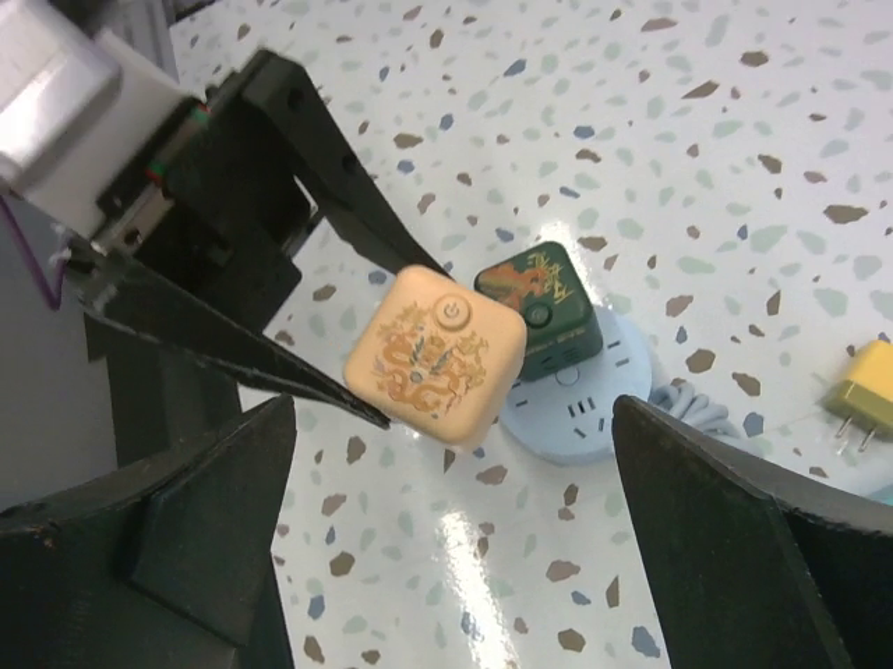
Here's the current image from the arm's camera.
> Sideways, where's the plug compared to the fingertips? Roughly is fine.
23 cm to the right.
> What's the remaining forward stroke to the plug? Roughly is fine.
9 cm.
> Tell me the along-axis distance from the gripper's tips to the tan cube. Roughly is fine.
4 cm.
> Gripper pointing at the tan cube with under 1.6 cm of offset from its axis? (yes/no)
No.
